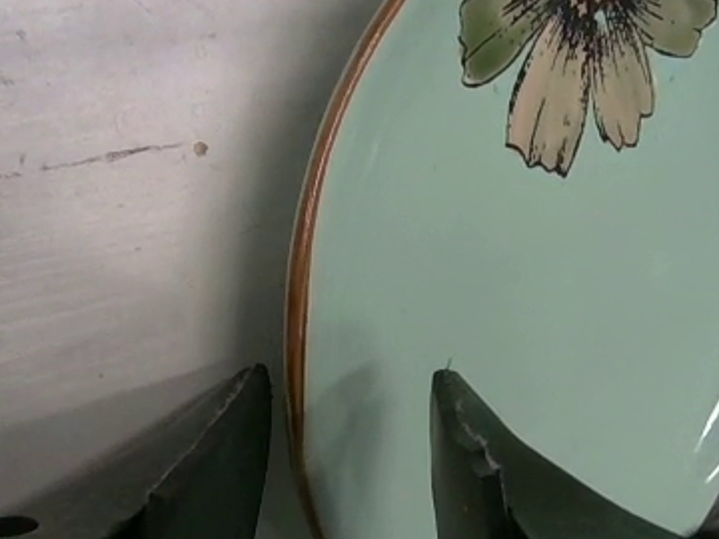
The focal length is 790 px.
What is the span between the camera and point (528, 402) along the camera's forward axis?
203 mm

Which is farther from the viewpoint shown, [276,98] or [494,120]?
[494,120]

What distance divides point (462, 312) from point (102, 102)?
0.09 metres

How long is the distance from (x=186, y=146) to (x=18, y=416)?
5.3cm

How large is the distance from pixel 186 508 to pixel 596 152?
0.498 ft

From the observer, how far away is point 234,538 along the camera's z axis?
0.372ft

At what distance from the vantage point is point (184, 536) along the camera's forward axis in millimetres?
85

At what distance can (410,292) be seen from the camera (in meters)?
0.17

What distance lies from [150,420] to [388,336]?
0.05 m

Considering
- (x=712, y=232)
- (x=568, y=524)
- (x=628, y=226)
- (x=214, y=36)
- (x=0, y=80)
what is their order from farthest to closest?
(x=712, y=232) → (x=628, y=226) → (x=214, y=36) → (x=0, y=80) → (x=568, y=524)

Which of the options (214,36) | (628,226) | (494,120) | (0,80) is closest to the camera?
(0,80)

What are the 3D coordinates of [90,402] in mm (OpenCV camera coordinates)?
(-46, 23, 133)

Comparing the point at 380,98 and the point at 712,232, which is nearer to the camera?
the point at 380,98

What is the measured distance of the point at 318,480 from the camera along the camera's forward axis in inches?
6.08

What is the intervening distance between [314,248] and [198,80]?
3.6 cm

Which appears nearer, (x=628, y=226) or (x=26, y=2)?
(x=26, y=2)

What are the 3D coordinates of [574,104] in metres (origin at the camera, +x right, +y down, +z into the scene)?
(0.053, -0.041, 0.193)

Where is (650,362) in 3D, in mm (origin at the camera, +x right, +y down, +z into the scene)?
(89, 28, 236)

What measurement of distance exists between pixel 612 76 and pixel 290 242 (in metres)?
0.10

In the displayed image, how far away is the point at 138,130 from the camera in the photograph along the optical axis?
13.2cm

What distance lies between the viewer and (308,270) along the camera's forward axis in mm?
146

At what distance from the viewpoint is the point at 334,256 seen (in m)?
0.15

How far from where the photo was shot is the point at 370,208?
0.16m
